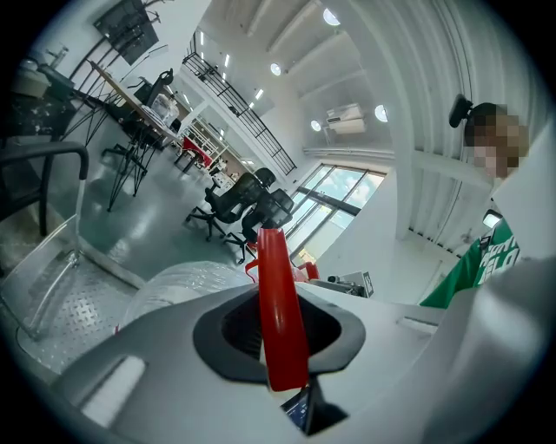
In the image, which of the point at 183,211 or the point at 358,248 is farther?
the point at 358,248

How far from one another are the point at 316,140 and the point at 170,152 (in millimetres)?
6647

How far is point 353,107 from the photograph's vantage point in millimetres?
3084

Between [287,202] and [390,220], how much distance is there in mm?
2776

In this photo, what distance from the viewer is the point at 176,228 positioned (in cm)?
121.2

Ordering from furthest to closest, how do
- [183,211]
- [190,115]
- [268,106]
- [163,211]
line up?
[268,106] > [190,115] > [183,211] > [163,211]

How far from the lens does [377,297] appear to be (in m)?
1.94

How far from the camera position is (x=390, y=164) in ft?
10.55

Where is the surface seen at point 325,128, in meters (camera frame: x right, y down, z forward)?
(2.089, -3.890, 4.798)

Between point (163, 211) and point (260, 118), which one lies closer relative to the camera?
point (163, 211)

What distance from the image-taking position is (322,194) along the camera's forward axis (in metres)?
4.92

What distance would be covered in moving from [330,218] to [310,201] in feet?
4.23

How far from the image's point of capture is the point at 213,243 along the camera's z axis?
160.6cm

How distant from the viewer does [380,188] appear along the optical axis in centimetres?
316.2

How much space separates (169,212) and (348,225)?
12.382ft

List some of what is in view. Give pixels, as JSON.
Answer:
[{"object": "water jug", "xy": [182, 281]}]

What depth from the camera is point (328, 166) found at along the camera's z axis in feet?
18.95

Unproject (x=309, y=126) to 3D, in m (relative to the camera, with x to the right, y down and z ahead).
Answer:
(1.722, -4.860, 5.904)
